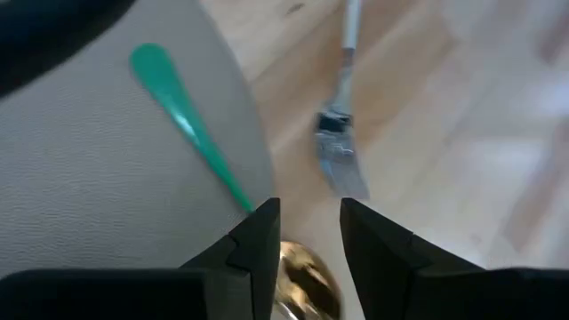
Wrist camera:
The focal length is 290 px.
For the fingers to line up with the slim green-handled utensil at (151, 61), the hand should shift 8 cm to the left.
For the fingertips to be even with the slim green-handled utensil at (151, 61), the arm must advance 5 cm.
